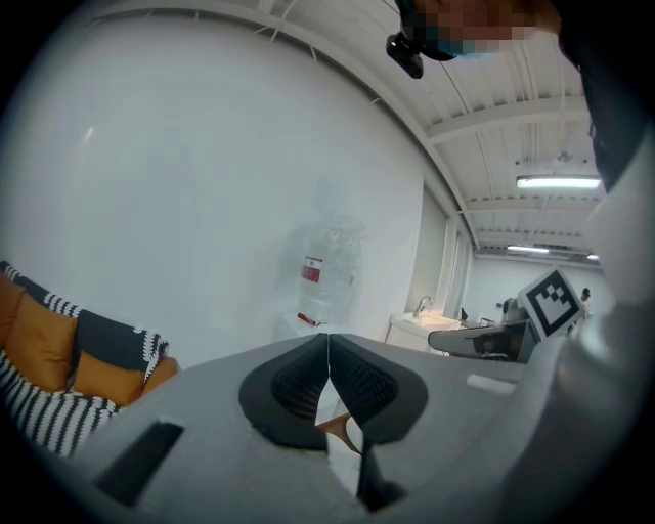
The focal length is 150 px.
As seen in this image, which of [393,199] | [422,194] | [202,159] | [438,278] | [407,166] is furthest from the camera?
[438,278]

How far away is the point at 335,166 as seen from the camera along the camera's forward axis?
885 mm

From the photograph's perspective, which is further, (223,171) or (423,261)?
(423,261)

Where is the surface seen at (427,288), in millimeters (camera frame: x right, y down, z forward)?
(1530, 443, 2128)

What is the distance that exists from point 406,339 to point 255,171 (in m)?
1.60

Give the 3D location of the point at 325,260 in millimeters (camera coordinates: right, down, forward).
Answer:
(-8, 4, 642)

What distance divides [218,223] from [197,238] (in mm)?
116

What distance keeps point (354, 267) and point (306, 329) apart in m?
0.35

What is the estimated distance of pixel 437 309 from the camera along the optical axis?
2.42 metres

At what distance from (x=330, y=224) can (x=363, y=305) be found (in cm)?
67.5

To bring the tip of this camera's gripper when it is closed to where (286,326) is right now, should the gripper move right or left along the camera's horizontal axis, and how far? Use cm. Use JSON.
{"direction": "left", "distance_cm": 20.6}

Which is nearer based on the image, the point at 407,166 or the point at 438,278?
the point at 407,166

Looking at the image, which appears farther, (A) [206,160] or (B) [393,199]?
(B) [393,199]

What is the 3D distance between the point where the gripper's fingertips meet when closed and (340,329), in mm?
686

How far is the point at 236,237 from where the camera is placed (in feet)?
2.10

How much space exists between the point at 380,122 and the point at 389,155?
1.129 feet

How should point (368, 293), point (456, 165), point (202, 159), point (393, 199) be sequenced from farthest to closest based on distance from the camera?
point (456, 165)
point (393, 199)
point (368, 293)
point (202, 159)

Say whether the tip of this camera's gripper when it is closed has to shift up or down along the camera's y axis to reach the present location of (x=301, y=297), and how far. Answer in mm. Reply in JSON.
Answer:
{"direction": "down", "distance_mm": 120}

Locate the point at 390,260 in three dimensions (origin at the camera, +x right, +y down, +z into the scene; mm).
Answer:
(523, 8, 1242)

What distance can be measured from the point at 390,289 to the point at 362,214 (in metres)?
0.69

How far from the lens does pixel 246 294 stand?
2.227 ft

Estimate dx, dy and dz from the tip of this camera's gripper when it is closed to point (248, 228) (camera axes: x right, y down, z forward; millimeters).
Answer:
(-376, -196, 553)

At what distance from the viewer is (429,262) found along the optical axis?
6.890ft

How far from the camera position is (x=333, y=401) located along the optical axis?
654 millimetres

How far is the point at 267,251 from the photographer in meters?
0.72

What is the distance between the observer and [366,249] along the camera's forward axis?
3.527ft

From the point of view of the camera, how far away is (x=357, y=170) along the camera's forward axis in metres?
0.98
